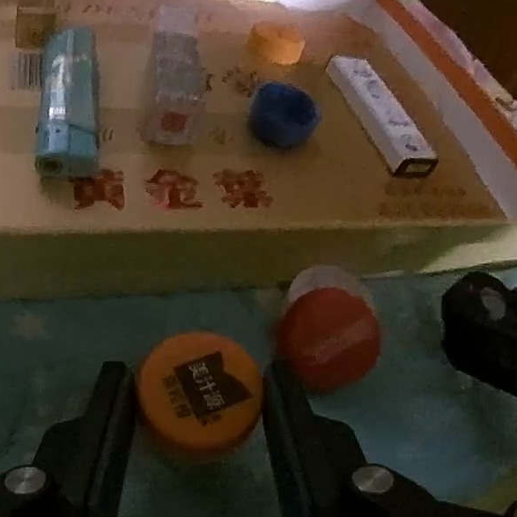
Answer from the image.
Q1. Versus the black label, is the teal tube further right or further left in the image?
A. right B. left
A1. B. left

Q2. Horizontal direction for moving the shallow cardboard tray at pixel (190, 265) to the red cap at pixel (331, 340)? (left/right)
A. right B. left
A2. A. right

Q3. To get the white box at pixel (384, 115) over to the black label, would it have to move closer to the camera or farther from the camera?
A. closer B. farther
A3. A. closer

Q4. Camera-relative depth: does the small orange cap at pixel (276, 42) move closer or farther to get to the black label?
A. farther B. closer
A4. B. closer

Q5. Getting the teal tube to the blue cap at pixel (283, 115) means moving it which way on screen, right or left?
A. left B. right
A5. B. right

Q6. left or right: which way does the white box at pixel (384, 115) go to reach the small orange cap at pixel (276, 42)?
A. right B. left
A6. B. left

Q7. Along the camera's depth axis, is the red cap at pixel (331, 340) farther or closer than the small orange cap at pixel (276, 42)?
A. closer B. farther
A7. A. closer

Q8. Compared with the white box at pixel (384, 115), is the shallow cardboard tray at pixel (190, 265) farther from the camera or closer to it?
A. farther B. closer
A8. B. closer

